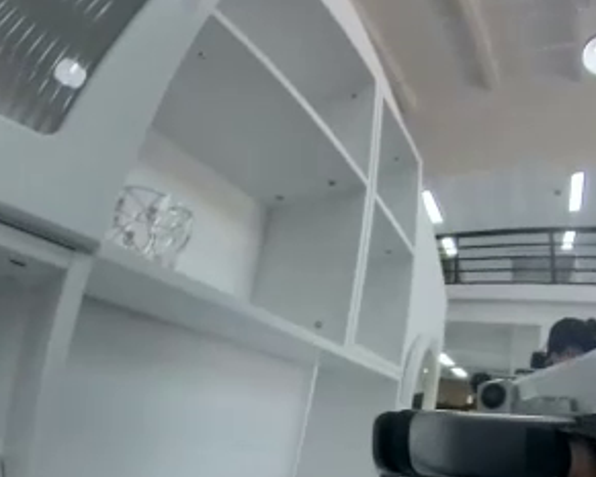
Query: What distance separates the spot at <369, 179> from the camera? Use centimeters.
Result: It's roughly 61.2 centimeters from the lens.
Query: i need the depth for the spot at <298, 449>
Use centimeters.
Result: The camera is 69.4 centimeters from the spot at <298, 449>.
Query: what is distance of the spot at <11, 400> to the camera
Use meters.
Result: It's about 0.248 meters away.
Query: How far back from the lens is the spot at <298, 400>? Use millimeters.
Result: Looks like 728 millimeters.
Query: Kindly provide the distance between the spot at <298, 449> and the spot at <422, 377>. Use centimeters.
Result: Looks like 122.3 centimeters.
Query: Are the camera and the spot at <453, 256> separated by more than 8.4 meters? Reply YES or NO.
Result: NO
